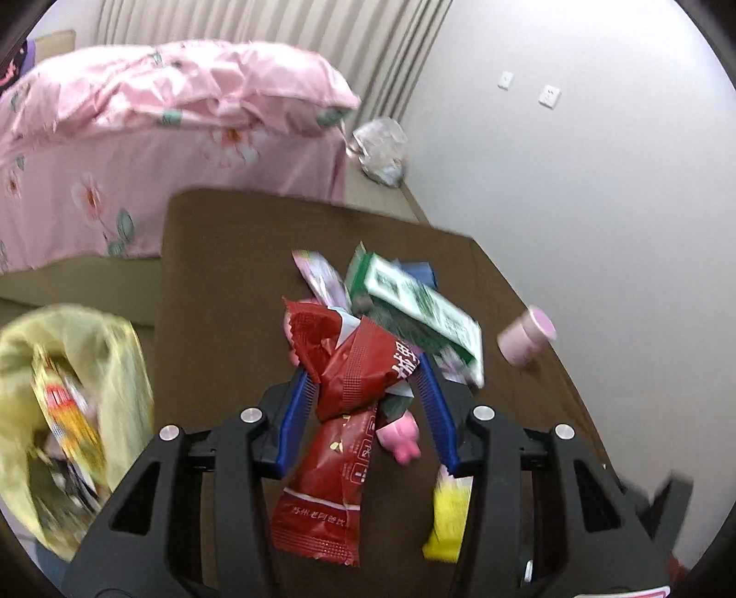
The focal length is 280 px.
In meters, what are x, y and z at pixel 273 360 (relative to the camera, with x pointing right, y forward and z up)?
(-0.070, 0.204, -0.051)

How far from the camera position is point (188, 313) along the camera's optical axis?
0.643 ft

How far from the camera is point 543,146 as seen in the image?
766 mm

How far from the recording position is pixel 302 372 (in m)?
0.100

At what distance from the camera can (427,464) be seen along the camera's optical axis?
19.0 centimetres

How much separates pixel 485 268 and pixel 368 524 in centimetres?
46.1

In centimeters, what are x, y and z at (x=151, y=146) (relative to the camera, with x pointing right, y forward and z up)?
(-33.3, 30.0, 23.0)

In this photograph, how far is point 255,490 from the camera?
0.164 ft

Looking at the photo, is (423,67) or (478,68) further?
(423,67)

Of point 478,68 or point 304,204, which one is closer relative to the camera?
point 304,204

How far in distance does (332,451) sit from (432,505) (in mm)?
137

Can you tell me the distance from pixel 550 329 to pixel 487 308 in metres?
0.110

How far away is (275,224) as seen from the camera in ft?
1.061

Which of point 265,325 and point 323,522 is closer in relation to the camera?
point 323,522

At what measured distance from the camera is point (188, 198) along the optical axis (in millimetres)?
295

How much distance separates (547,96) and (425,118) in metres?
1.016

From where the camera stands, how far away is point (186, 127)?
0.997ft

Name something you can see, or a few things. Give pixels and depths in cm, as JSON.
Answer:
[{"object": "brown worktop", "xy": [221, 285], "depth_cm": 23.0}, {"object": "red snack wrapper", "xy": [343, 391], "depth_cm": 10.3}]
